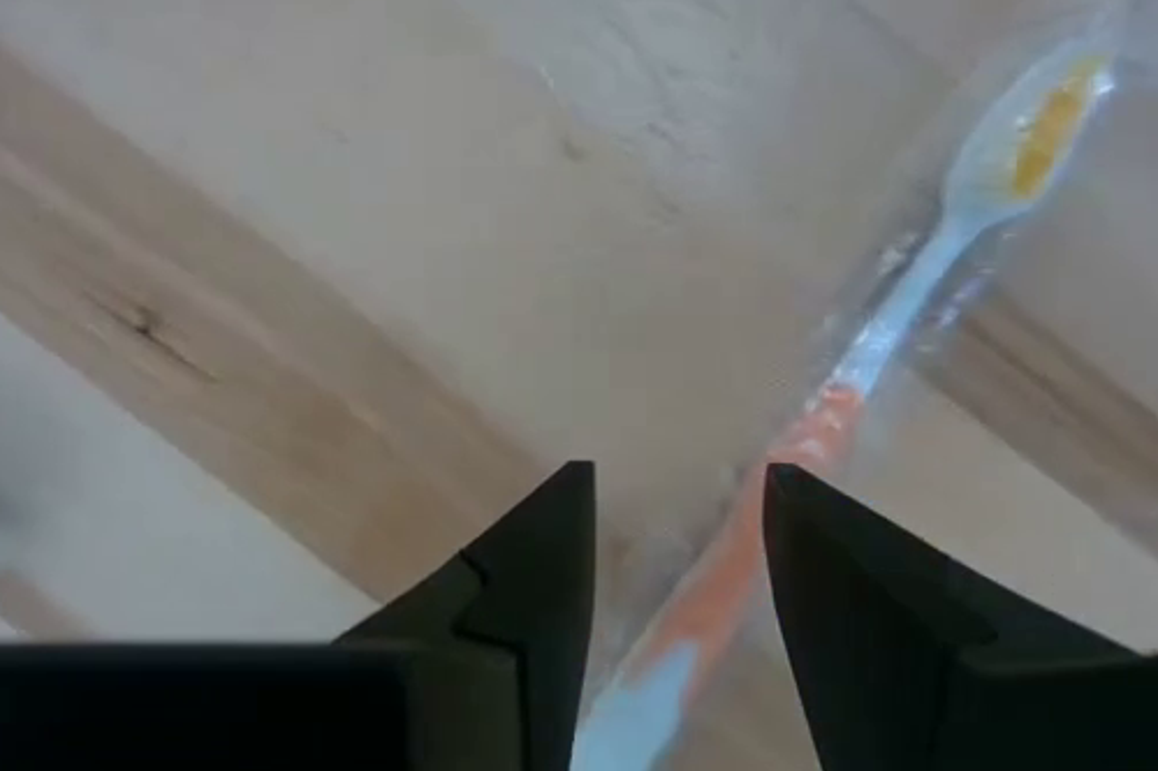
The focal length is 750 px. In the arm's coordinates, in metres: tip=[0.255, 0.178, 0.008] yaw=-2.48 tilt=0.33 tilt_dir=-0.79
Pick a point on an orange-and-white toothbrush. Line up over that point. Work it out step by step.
Orange-and-white toothbrush: pixel (913, 292)
Where the gripper would land: (673, 464)
Error right in the image ≈ 0.041 m
Error up in the image ≈ 0.030 m
Image right, in the arm's axes = (cos(yaw), sin(yaw)) = (cos(-2.48), sin(-2.48)) = (-0.789, -0.614)
Image up, in the arm's axes = (-sin(yaw), cos(yaw)) = (0.614, -0.789)
Move = error right · image right + error up · image up = 0.041 · (-0.789, -0.614) + 0.030 · (0.614, -0.789) = (-0.014, -0.049) m
Target = tip + move = (0.255, 0.178) + (-0.014, -0.049) = (0.241, 0.129) m
Length of the move = √((-0.014)² + (-0.049)²) = 0.051 m
Lined up to begin with (within 0.02 m)? 0.051 ≥ 0.02, so no
